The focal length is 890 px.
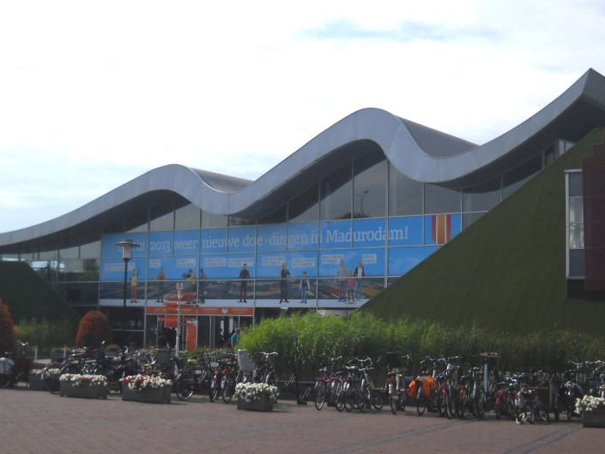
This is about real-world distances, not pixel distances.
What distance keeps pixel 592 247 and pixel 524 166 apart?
9.97m

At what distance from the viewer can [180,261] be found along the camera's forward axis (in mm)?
44032

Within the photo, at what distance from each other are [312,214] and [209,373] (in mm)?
18320

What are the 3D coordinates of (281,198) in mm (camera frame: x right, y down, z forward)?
(-938, -1289, 40055)

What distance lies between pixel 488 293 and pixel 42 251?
33.6m

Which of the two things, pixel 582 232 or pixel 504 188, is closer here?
pixel 582 232

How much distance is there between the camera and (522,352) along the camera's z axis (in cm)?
2045

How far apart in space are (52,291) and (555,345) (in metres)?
34.3

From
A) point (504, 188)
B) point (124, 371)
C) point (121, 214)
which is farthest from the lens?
point (121, 214)

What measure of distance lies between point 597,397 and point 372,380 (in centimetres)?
572

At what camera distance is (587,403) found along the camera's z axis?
1682 cm

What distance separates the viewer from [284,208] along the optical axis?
40.7 metres

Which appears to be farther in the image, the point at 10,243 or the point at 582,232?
the point at 10,243

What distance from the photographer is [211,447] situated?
13.0 meters

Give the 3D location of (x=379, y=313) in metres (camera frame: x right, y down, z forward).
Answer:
(2.33, 2.62, 26.88)

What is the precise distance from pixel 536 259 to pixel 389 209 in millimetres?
11670

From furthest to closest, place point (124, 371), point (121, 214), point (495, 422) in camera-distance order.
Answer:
1. point (121, 214)
2. point (124, 371)
3. point (495, 422)

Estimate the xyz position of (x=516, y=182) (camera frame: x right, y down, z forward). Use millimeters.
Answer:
(8005, -1660, 33378)

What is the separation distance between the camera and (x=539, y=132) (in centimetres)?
3121

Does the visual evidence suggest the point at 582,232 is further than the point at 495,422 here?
Yes

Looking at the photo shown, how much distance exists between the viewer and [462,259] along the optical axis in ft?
87.9

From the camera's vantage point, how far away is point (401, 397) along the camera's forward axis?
19085 millimetres

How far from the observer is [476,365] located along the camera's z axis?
69.3 feet
